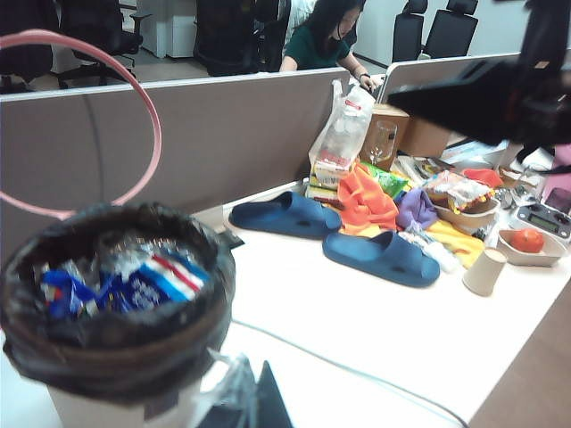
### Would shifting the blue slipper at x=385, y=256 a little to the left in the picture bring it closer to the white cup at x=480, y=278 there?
no

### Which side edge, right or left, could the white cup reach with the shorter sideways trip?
right

